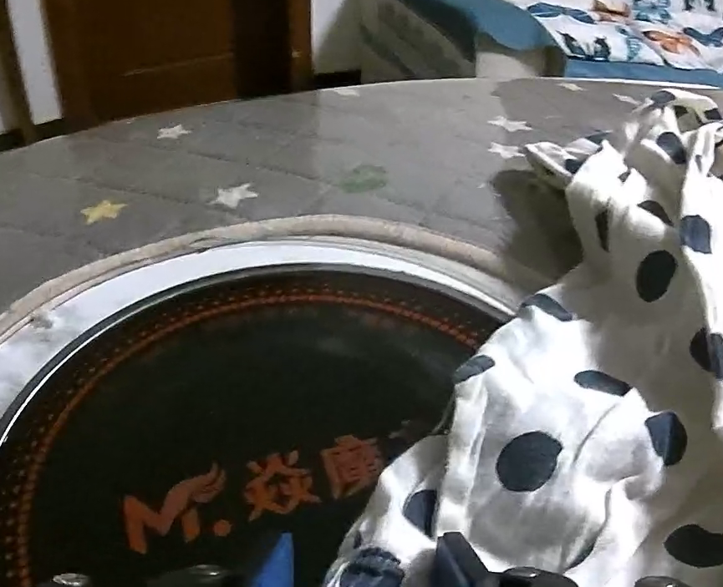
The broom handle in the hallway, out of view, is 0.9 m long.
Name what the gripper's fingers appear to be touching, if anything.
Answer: A white cloth with dark spots
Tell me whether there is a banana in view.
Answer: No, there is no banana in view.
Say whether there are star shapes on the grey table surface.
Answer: Yes, there are.
Report the depth value at the worktop at 28,242.
Answer: 30.9 cm.
Find the distance between the spot at 486,437 and the camera.
Answer: 18.4 cm.
I need to know if the spot at 136,353 is closer than 10 cm to the camera. Answer yes or no.
Answer: No.
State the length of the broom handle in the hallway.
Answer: 0.9 m
